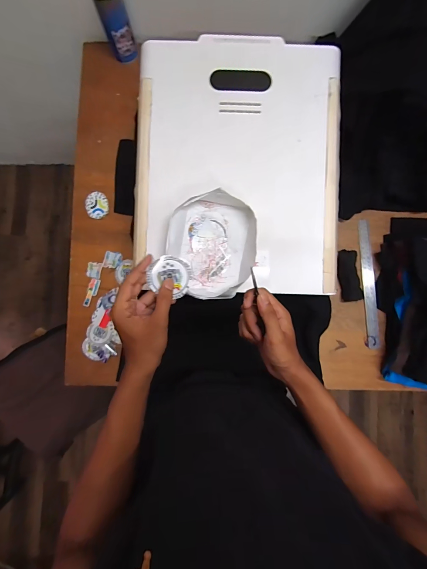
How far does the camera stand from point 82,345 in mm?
692

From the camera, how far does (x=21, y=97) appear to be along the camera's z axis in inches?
58.54

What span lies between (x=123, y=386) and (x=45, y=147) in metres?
1.752

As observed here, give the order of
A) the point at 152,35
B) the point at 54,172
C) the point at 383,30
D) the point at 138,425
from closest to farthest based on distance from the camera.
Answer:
the point at 138,425 → the point at 383,30 → the point at 152,35 → the point at 54,172

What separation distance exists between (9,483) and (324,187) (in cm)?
179.7

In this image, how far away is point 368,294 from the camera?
0.705m

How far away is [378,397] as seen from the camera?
1.455 m

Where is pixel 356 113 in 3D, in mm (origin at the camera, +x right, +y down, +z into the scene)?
(306, -367, 600)

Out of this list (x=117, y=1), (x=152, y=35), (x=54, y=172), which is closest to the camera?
(x=117, y=1)

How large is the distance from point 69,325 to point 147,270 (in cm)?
42.0

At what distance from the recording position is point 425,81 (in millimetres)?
485

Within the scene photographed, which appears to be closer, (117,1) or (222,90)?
(222,90)

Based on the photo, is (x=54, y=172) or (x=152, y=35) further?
(x=54, y=172)

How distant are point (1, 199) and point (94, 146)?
121.1 centimetres

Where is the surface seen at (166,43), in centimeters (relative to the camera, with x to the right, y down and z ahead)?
(-9.4, -48.2, 56.0)

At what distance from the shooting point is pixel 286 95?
0.558m

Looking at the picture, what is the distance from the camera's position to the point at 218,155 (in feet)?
1.831

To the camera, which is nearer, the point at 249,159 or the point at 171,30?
the point at 249,159

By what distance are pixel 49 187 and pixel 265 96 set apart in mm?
1553

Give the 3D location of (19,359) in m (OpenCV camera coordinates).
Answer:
(-0.621, 0.240, 0.897)

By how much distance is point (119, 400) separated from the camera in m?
0.372

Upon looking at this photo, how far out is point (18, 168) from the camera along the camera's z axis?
1567 millimetres

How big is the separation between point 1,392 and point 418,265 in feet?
4.061
